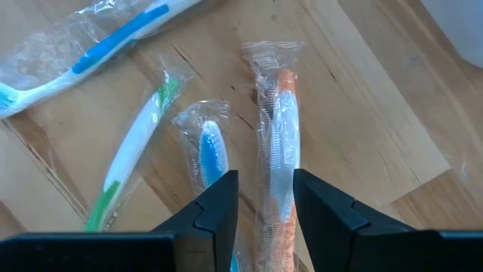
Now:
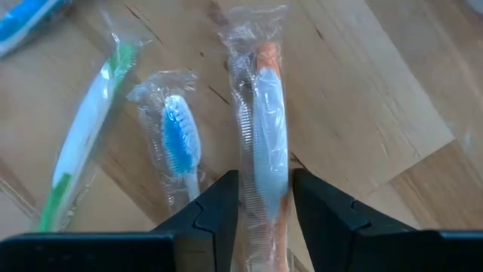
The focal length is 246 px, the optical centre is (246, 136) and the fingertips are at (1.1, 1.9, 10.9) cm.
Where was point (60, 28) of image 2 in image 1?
[121, 65]
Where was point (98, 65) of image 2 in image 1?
[149, 94]
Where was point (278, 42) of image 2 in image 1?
[295, 72]
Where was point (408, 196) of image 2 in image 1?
[409, 216]
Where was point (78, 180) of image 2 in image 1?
[123, 188]
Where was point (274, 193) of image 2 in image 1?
[286, 202]
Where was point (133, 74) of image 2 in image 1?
[178, 103]
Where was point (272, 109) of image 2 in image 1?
[289, 126]
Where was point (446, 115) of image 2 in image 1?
[443, 147]
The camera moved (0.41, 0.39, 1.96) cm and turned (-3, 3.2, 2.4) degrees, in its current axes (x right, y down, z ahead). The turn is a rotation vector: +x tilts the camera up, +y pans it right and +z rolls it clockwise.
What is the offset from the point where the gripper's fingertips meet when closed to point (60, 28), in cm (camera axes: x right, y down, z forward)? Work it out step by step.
Same point in image 1: (121, 65)
Lens distortion: small
Without the rotation = (121, 65) rotated by (3, -3.2, -2.4) degrees = (98, 54)
Disparity in x = 98 - 60 = 38 px
Pixels from centre = 98 - 246 = -148 px
Depth = (focal length * move right - pixels from centre * move ahead) / disparity = (246 * 0.41 - (-148) * 1.96) / 38 = (100.86 - (-290.08)) / 38 = 390.94 / 38 = 10.3 cm
Right of the camera = (x - centre x) * depth / focal length = (60 - 246) * 10.3 / 246 = -7.8 cm
Down from the camera = (y - centre y) * depth / focal length = (28 - 136) * 10.3 / 246 = -4.5 cm
From the fingertips = (right, down, depth) - fingertips = (-7.8, -4.5, 10.3) - (1.1, 1.9, 10.9) = (-8.9, -6.4, -0.6) cm
Between the fingers? no
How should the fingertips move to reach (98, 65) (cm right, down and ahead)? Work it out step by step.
Same point in image 1: (149, 94)
Lens distortion: small
Without the rotation = (149, 94) rotated by (3, -3.2, -2.4) degrees = (130, 84)
Disparity in x = 130 - 98 = 32 px
Pixels from centre = 130 - 246 = -116 px
Depth = (focal length * move right - pixels from centre * move ahead) / disparity = (246 * 0.41 - (-116) * 1.96) / 32 = (100.86 - (-227.36)) / 32 = 328.22 / 32 = 10.3 cm
Right of the camera = (x - centre x) * depth / focal length = (98 - 246) * 10.3 / 246 = -6.2 cm
Down from the camera = (y - centre y) * depth / focal length = (65 - 136) * 10.3 / 246 = -3.0 cm
From the fingertips = (right, down, depth) - fingertips = (-6.2, -3.0, 10.3) - (1.1, 1.9, 10.9) = (-7.3, -4.9, -0.6) cm
Between the fingers? no
